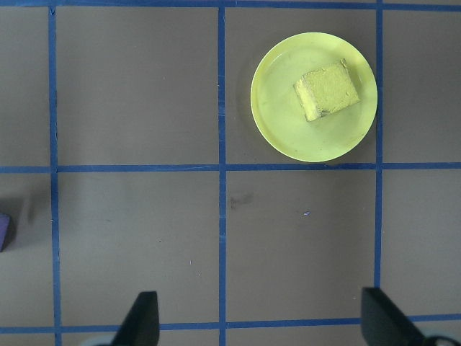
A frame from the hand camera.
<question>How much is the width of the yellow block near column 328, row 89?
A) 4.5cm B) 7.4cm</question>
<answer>B</answer>
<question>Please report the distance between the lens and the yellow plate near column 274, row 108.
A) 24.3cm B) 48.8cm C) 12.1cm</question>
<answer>B</answer>
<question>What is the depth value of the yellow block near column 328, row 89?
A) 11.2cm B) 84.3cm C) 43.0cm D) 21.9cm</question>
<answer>C</answer>
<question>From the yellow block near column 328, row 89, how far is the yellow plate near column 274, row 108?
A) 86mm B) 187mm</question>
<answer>A</answer>
